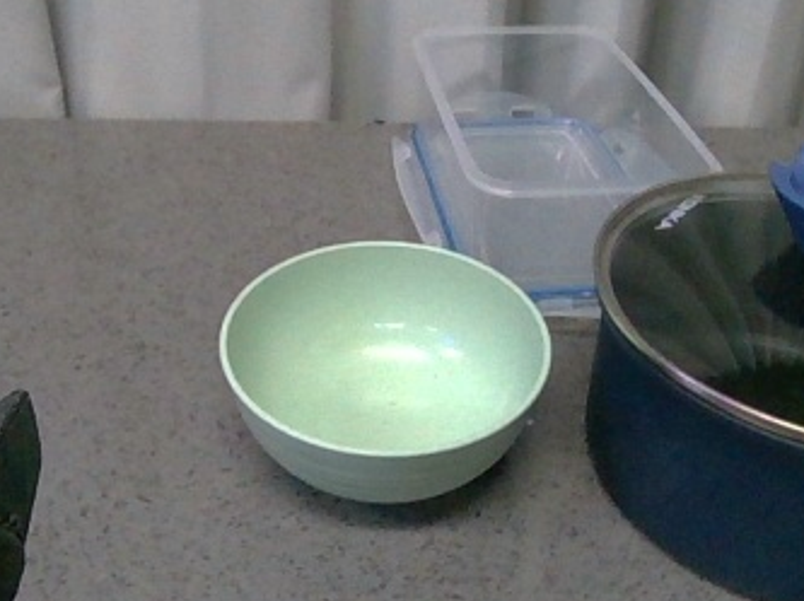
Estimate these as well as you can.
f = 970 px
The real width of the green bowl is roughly 13 cm.
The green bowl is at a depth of 46 cm.
